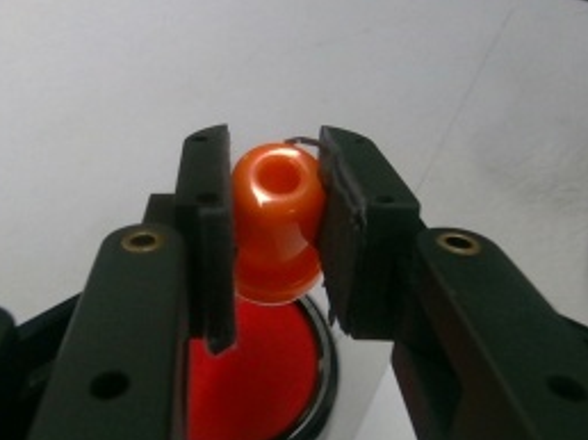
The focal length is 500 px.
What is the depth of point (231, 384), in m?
0.135
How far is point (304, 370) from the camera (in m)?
0.140
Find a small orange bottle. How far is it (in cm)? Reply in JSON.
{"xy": [276, 217], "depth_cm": 9.8}
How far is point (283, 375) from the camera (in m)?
0.138
